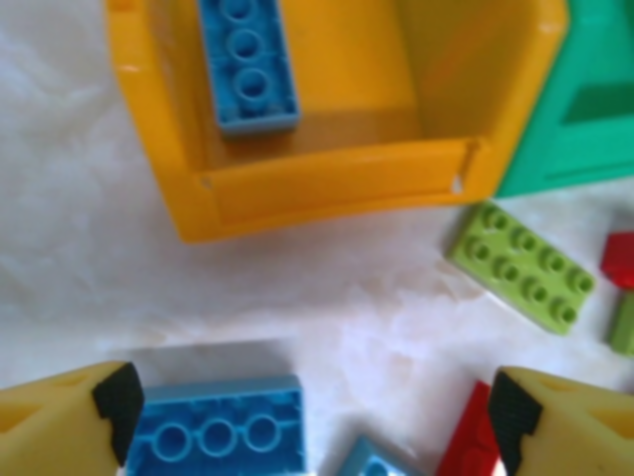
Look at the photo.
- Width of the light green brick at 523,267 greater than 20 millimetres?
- Yes.
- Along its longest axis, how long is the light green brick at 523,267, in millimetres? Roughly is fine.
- 63 millimetres.
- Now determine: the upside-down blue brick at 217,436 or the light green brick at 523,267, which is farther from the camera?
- The light green brick.
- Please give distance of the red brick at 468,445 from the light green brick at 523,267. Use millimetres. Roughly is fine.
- 80 millimetres.
